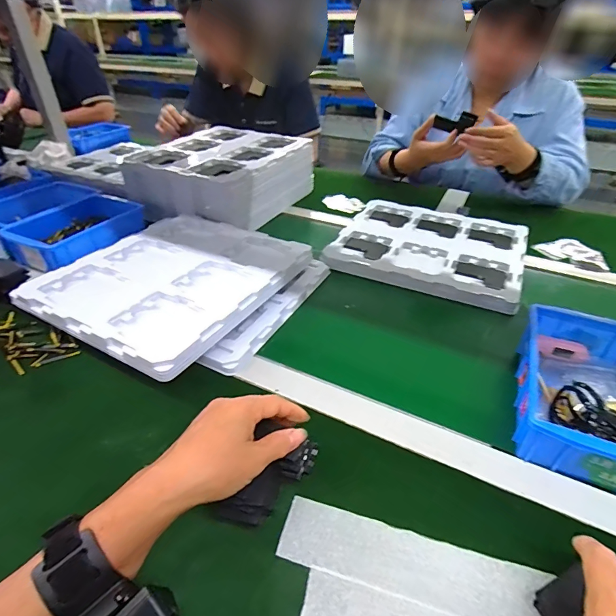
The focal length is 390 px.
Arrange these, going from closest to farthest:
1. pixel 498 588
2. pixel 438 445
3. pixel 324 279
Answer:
1. pixel 498 588
2. pixel 438 445
3. pixel 324 279

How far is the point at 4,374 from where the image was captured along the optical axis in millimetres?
445

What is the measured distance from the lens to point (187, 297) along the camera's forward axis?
0.508m

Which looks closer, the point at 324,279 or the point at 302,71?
the point at 324,279

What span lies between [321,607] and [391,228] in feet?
2.061

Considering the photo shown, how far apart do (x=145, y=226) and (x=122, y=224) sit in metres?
0.050

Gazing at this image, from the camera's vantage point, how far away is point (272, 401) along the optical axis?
33.9 cm

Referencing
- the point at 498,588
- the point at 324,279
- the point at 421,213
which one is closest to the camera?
the point at 498,588

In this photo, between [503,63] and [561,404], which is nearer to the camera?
[561,404]

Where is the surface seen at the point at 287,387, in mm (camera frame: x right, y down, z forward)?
(-24, 91, 444)

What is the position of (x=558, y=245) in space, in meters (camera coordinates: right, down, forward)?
(0.466, -0.117, 0.718)

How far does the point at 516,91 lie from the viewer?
35.23 inches

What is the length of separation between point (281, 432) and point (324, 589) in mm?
117

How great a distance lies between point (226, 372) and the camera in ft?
1.495

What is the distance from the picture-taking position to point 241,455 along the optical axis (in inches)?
11.43

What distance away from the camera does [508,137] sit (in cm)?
72.0

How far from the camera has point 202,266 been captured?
56.4cm

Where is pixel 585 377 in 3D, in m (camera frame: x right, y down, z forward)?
(0.320, 0.080, 0.445)

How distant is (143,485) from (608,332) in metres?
0.510

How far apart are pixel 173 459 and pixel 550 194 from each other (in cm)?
88.7

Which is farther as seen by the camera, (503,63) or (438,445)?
(503,63)

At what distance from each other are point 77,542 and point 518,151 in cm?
87.3

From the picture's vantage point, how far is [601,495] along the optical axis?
1.177ft
